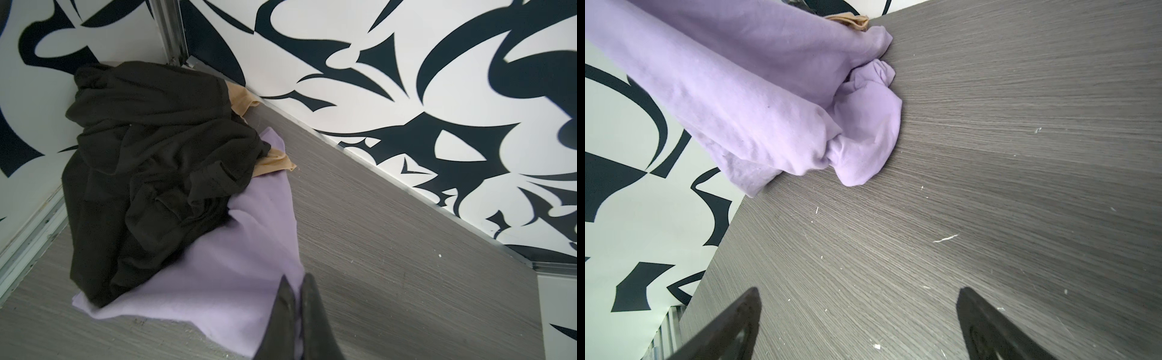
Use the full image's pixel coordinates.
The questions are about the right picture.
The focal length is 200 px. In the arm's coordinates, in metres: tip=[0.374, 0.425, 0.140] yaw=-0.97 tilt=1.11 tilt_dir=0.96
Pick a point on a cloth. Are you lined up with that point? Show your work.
Cloth: pixel (759, 93)
Going straight down, the gripper lands at: (936, 300)
Gap right in the picture ≈ -0.084 m
Gap up in the picture ≈ 0.156 m
Picture right, in the arm's axes = (cos(yaw), sin(yaw)) = (cos(-0.97), sin(-0.97)) = (0.565, -0.825)
Picture up, in the arm's axes = (-sin(yaw), cos(yaw)) = (0.825, 0.565)
Move = gap right · picture right + gap up · picture up = -0.084 · (0.565, -0.825) + 0.156 · (0.825, 0.565) = (0.081, 0.157) m
Goal = tip + move = (0.374, 0.425) + (0.081, 0.157) = (0.455, 0.582) m
Length of the move = √(0.081² + 0.157²) = 0.177 m
Lined up (within 0.02 m)? 0.177 ≥ 0.02, so no
